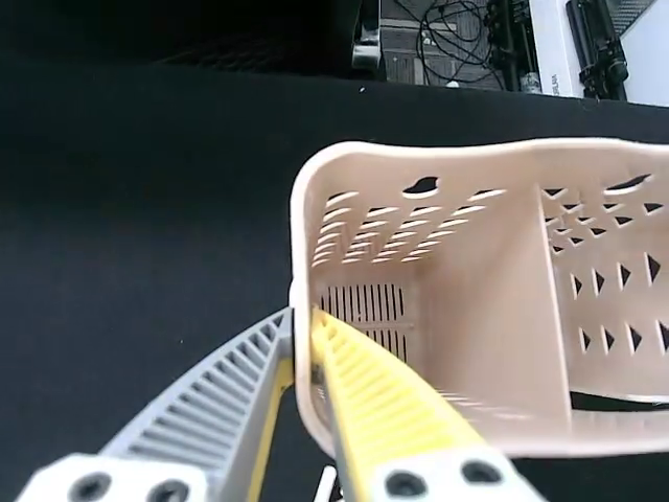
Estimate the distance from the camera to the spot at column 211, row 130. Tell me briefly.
It's roughly 29.7 cm from the lens.

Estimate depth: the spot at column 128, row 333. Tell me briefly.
Close to 25.9 cm.

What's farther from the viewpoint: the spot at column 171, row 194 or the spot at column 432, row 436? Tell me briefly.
The spot at column 171, row 194 sits farther back.

